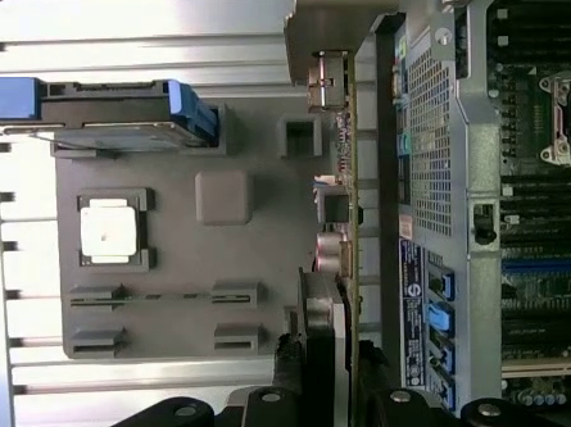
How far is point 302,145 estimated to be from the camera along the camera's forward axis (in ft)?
1.246

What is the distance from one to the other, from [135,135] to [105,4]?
0.582 feet

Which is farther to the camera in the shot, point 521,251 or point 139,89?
point 521,251

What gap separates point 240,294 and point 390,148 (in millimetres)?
163

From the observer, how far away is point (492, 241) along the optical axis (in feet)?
0.805

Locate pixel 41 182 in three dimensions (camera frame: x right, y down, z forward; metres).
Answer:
(-0.198, -0.025, 0.416)

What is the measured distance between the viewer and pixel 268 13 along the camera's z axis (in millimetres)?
406

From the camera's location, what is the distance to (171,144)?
347 mm

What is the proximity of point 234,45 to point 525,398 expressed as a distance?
1.207 feet

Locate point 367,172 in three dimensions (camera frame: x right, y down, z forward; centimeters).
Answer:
(6.8, -3.4, 41.3)

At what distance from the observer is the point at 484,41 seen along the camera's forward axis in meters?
0.255

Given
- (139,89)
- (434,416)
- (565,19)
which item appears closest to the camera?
(434,416)

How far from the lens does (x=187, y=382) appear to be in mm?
425

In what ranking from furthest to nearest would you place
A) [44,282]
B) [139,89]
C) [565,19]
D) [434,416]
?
1. [44,282]
2. [565,19]
3. [139,89]
4. [434,416]

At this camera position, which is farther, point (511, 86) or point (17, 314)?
point (17, 314)

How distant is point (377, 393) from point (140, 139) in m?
0.241

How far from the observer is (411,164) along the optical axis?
14.05 inches

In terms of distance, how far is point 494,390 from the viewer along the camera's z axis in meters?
0.250

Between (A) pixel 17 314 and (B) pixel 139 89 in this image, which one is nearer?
(B) pixel 139 89

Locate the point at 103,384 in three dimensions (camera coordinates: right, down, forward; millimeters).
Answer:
(-151, 142, 426)

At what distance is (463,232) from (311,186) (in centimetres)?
17.7

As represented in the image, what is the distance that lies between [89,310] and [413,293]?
26.0cm

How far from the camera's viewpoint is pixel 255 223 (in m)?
0.412
